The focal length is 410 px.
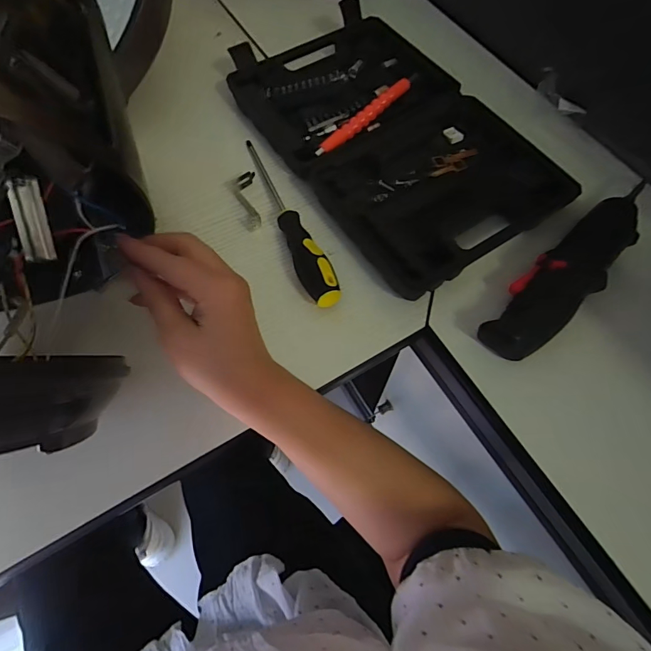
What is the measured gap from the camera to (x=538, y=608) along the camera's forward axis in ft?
0.799

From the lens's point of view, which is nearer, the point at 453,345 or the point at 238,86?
the point at 453,345

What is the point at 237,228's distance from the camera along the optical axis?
40.5cm

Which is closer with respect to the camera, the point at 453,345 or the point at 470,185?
the point at 453,345

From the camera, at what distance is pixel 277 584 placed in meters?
0.419

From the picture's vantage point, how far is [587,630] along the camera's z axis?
23.6 centimetres

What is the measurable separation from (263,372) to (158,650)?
40.2cm

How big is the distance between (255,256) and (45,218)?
6.73 inches

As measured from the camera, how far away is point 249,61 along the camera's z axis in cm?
46.3

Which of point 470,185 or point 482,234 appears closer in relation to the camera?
point 482,234

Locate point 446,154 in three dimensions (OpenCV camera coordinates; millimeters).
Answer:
(129, -182, 432)

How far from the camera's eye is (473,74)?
21.16 inches

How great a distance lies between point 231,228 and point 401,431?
46.9 cm

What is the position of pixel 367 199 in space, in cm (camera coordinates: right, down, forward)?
(4.2, -12.6, 40.6)

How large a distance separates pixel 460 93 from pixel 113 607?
0.696m

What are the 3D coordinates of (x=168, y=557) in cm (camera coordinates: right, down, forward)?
(-34.8, 51.5, 91.2)

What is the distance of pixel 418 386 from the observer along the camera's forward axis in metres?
0.550

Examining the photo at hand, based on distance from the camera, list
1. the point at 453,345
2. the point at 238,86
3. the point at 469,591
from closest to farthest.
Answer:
the point at 469,591 < the point at 453,345 < the point at 238,86

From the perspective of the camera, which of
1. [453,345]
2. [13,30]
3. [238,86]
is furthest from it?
[238,86]

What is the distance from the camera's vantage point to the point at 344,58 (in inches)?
19.25

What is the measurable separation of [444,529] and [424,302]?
18.5 centimetres

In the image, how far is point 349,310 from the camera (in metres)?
0.375

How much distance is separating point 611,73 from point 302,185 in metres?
0.339
